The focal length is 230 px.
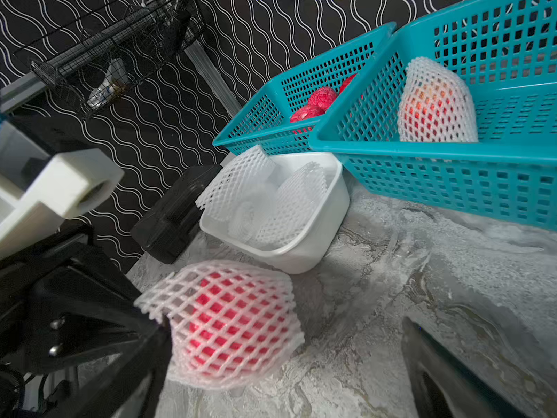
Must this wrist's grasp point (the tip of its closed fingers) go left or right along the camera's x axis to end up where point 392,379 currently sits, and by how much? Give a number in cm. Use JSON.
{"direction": "right", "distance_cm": 8.6}

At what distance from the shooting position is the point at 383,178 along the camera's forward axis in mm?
253

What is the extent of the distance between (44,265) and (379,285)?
0.263 metres

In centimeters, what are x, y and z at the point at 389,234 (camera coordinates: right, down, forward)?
(12.8, 2.7, 26.4)

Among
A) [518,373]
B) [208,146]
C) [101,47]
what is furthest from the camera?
[208,146]

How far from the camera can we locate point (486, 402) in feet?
0.192

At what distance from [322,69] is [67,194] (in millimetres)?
530

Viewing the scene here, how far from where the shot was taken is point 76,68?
54.4 cm

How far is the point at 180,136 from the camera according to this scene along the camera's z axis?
2.405ft

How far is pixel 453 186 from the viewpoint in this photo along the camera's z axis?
19.7 centimetres

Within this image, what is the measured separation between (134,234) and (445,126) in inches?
24.54

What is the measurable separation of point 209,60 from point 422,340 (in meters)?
0.860

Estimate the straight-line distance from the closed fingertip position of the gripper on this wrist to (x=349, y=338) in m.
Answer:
0.153

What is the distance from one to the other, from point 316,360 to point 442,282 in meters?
0.134

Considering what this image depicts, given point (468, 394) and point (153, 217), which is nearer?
point (468, 394)

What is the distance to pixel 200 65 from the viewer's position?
74.4 centimetres

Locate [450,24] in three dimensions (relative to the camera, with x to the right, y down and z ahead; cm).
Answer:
(22.6, -22.4, 29.0)

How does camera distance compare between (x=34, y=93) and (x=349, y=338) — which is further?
(x=34, y=93)

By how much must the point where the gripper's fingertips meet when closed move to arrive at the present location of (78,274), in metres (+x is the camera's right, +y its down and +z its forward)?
(-0.135, -0.009, 0.064)

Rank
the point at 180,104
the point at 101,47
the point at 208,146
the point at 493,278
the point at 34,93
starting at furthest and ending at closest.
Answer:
1. the point at 208,146
2. the point at 180,104
3. the point at 101,47
4. the point at 34,93
5. the point at 493,278

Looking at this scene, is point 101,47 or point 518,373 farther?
point 101,47

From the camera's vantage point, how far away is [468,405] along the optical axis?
6.3 centimetres

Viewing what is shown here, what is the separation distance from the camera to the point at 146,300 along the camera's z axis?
0.158m

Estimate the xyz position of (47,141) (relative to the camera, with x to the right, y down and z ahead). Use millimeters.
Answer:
(-118, -32, 125)

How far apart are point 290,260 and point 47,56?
0.678 metres

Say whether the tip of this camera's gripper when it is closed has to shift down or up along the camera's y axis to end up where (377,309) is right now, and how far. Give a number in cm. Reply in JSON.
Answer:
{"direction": "down", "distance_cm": 4.0}

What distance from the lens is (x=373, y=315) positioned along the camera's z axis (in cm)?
22.0
